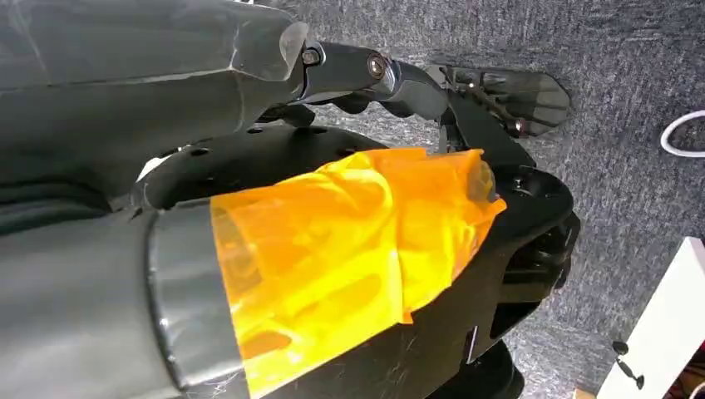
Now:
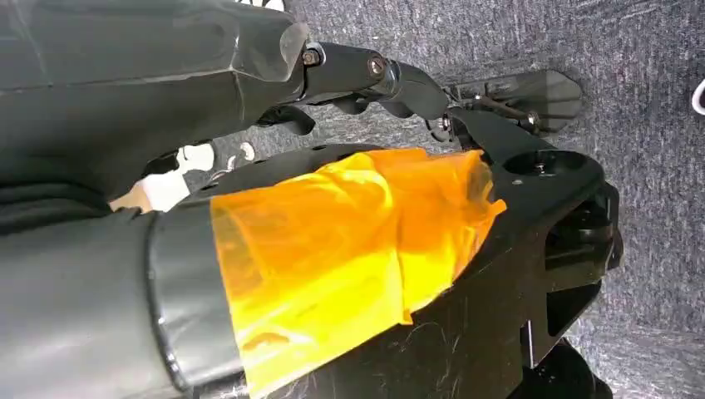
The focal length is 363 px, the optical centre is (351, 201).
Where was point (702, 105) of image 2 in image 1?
[668, 141]
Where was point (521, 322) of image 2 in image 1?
[470, 327]
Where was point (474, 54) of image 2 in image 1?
[478, 39]
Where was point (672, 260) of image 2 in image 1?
[602, 273]
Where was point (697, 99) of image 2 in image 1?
[666, 136]
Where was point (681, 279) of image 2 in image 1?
[604, 290]
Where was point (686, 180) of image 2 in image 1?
[634, 206]
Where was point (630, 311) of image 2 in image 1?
[555, 308]
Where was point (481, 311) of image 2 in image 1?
[440, 316]
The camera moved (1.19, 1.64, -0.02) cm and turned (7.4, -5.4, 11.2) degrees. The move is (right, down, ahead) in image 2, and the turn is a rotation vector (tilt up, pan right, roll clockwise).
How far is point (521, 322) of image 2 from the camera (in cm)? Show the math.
Same point in image 1: (470, 327)
Lens distortion: small
Without the rotation = (470, 327) rotated by (-7.4, 5.4, -11.2) degrees = (546, 356)
Disparity in y = 356 - 322 = 34 px
Pixels from centre = 356 - 201 = 155 px
Depth = (focal length * move down - pixels from centre * move ahead) / disparity = (363 * 1.64 - 155 * (-0.02)) / 34 = (595.32 - (-3.1)) / 34 = 598.42 / 34 = 17.6 cm
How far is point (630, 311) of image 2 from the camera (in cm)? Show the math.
Same point in image 1: (555, 308)
Lens distortion: small
Without the rotation = (555, 308) rotated by (-7.4, 5.4, -11.2) degrees = (637, 319)
Disparity in y = 319 - 311 = 8 px, too small to triangulate
Depth ~ 76.5 cm
